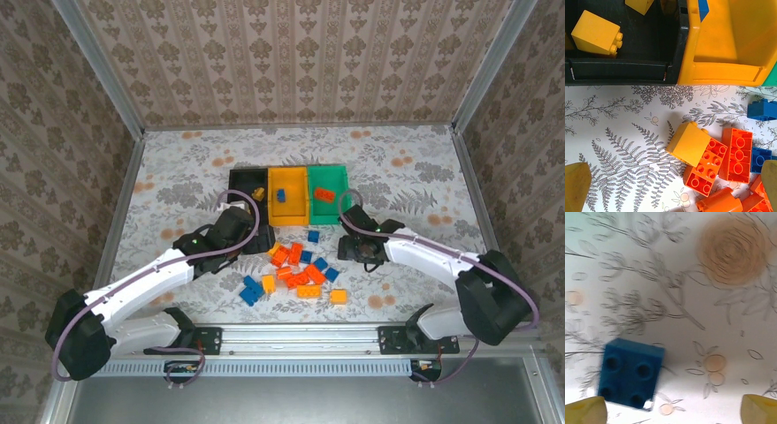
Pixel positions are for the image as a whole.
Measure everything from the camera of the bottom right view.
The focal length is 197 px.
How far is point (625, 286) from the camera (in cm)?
11.4
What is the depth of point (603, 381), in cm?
10.3
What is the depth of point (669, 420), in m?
0.125
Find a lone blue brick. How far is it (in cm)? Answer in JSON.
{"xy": [630, 373], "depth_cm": 10.1}
